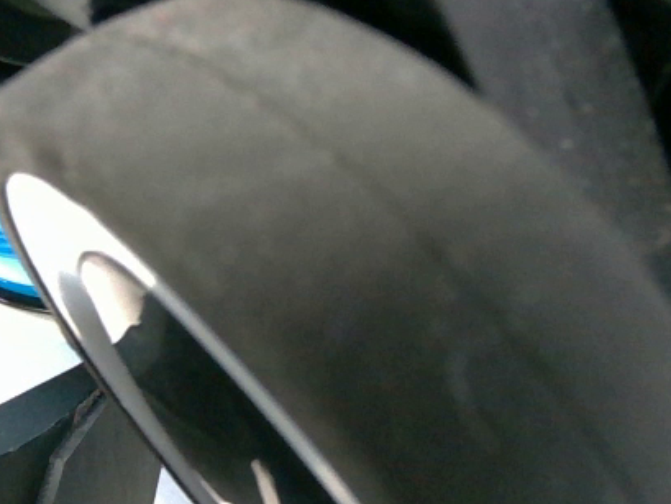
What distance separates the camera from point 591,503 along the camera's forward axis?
0.03 meters

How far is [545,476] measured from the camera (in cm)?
3.4

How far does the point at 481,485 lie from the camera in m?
0.03

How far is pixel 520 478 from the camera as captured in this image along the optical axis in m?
0.03

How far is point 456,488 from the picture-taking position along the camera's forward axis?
0.112ft
